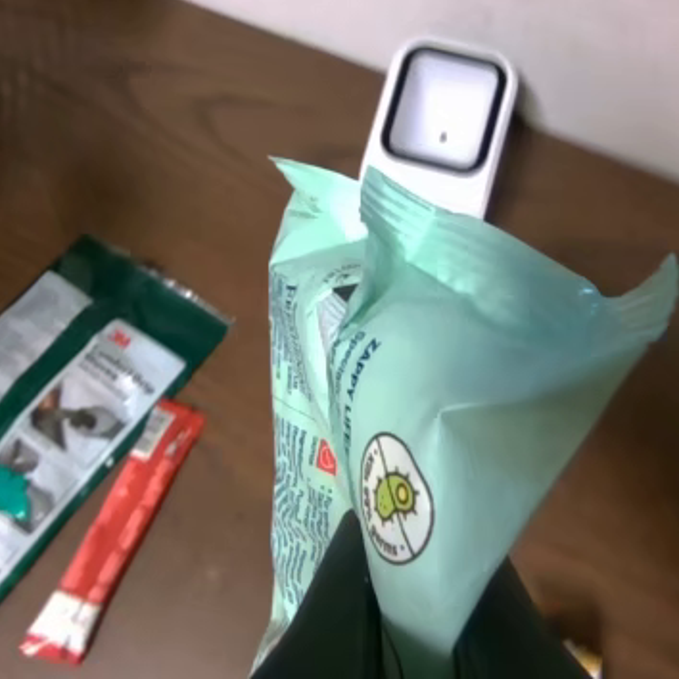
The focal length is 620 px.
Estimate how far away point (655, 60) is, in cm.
42.3
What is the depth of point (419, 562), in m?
0.069
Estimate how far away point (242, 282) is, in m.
0.448
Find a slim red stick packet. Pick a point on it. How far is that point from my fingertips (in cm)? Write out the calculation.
Where the fingertips would meet: at (399, 559), depth: about 9.5 cm
Slim red stick packet: at (54, 641), depth: about 34.3 cm
Forward = object depth - fingertip depth = 34.3 - 9.5 = 24.8 cm
Right of the fingertips: about -19.3 cm
Down from the fingertips: about 13.8 cm
Total distance = sqrt(forward^2 + right^2 + down^2) = sqrt(24.8^2 + (-19.3)^2 + 13.8^2) = 34.3 cm
